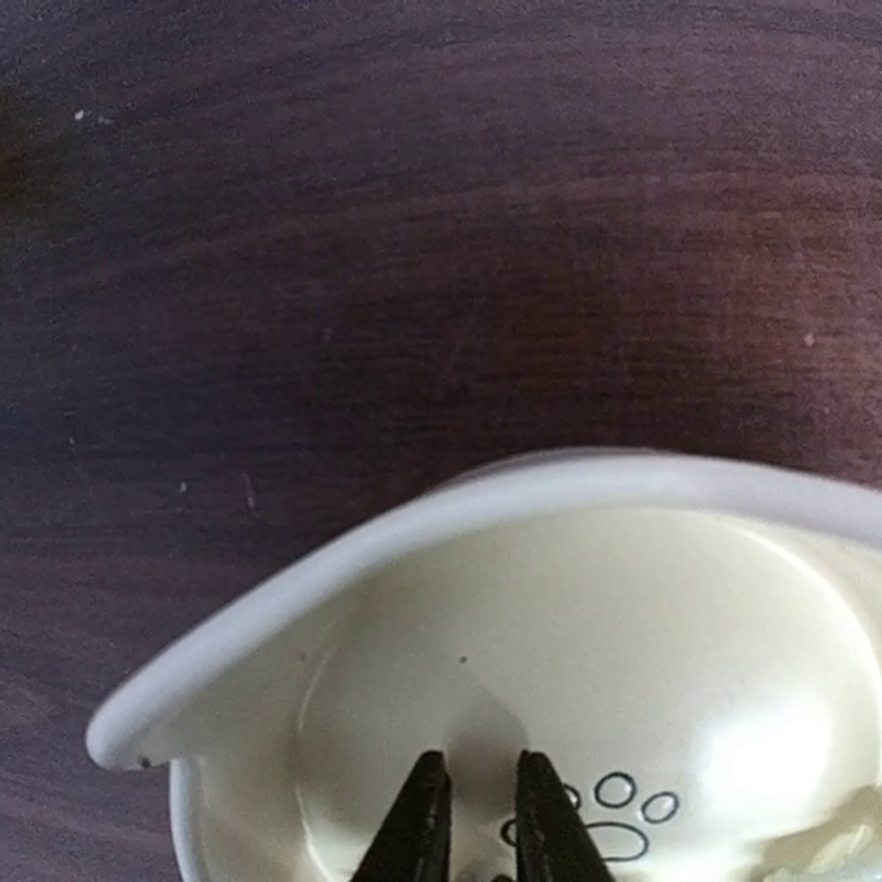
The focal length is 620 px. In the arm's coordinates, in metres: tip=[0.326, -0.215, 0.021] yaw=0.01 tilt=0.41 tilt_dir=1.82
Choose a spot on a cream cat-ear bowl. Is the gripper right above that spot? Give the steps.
Cream cat-ear bowl: at (748, 656)
Going straight down, the gripper lands at: (486, 776)
Offset right in the picture ≈ 0.041 m
Offset up in the picture ≈ 0.022 m
Picture right, in the arm's axes = (cos(yaw), sin(yaw)) = (cos(0.01), sin(0.01)) = (1.000, 0.010)
Picture up, in the arm's axes = (-sin(yaw), cos(yaw)) = (-0.010, 1.000)
Move = offset right * picture right + offset up * picture up = 0.041 * (1.000, 0.010) + 0.022 * (-0.010, 1.000) = (0.041, 0.022) m
Goal = tip + move = (0.326, -0.215) + (0.041, 0.022) = (0.367, -0.193) m
Length of the move = sqrt(0.041^2 + 0.022^2) = 0.047 m
Lined up (within 0.02 m)? 0.047 >= 0.02, so no
